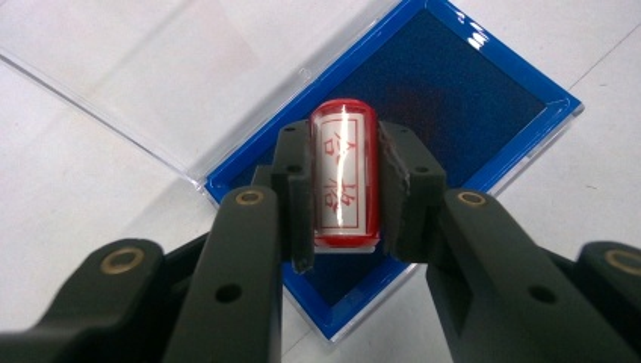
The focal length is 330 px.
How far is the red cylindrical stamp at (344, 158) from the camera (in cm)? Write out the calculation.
Real size ~ 4.7 cm
Endpoints: (343, 99), (346, 247)
Size in pixels = sqrt((346 - 343)**2 + (247 - 99)**2) = 148 px
Depth = focal length * real size / size in pixels = 330 * 4.7 / 148 = 10.5 cm
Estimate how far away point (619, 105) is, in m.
0.14
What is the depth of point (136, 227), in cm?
15.7
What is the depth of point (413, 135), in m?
0.10
